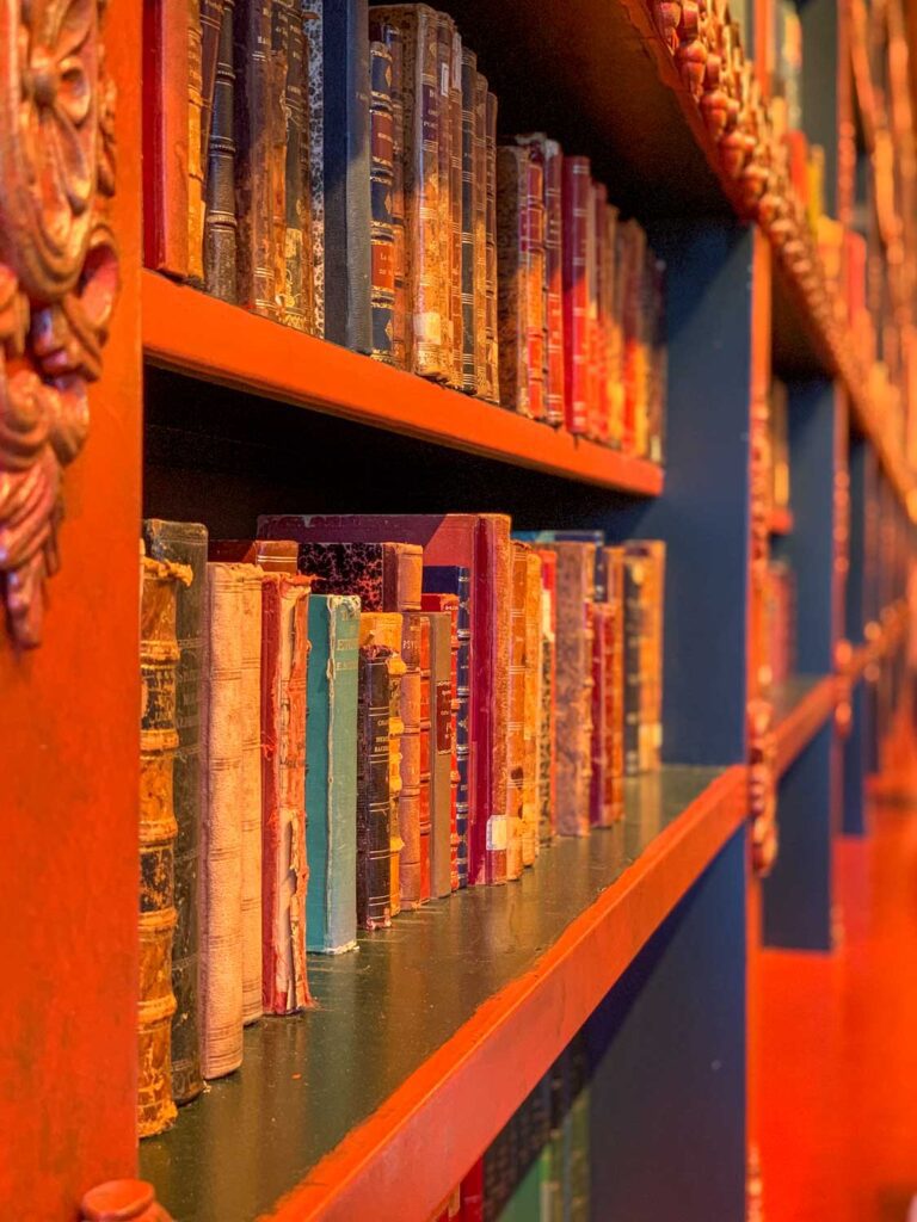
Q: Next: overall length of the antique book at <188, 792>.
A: 23.8 centimeters
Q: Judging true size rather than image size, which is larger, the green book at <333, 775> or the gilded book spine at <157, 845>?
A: the gilded book spine
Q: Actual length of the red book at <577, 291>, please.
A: 18.1 centimeters
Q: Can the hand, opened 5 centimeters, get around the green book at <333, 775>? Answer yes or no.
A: yes
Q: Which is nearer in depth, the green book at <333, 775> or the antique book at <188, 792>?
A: the antique book
